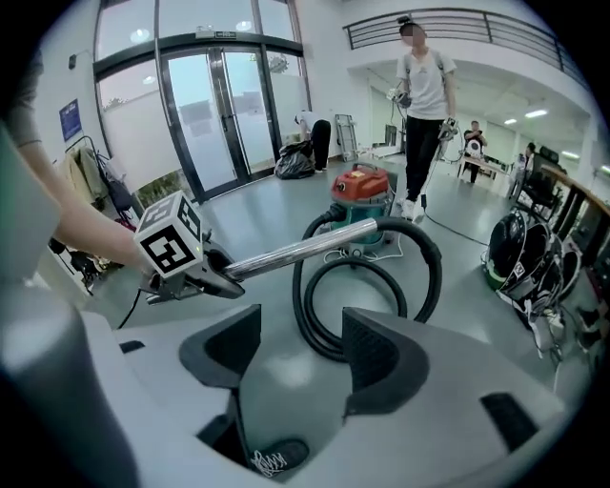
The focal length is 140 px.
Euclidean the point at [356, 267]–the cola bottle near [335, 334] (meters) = not in frame
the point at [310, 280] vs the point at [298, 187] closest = point at [310, 280]
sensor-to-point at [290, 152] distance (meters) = 2.17
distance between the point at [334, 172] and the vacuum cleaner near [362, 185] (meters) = 2.09
